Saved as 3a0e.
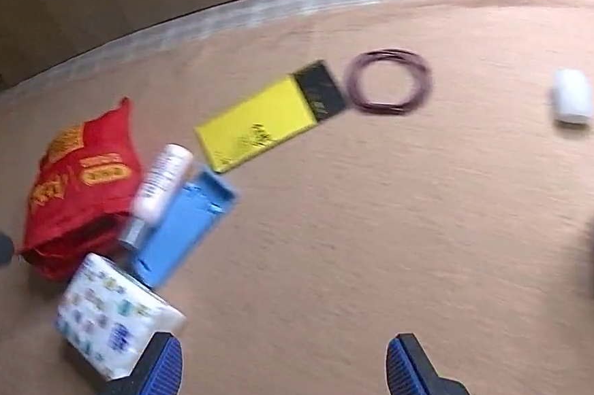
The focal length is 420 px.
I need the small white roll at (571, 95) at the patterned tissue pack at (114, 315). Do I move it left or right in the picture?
left
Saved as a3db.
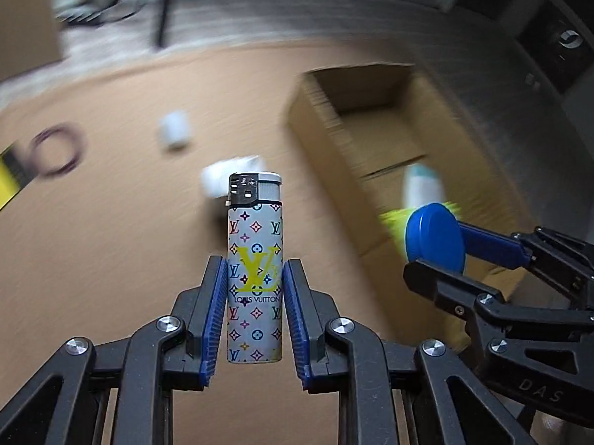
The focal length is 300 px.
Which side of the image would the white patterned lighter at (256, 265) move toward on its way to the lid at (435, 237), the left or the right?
right
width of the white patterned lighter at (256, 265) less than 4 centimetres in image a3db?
Yes.
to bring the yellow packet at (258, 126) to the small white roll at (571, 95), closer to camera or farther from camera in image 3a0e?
closer
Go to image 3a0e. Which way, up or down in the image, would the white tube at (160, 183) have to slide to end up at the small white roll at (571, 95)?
up
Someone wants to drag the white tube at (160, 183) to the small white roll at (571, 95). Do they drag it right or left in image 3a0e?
right
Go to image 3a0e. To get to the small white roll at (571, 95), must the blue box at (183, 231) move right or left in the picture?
right
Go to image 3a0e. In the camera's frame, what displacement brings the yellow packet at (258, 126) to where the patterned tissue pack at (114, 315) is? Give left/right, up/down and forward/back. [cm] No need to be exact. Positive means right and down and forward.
(-8, 12, -5)
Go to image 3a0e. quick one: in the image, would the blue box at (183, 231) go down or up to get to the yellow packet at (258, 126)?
up
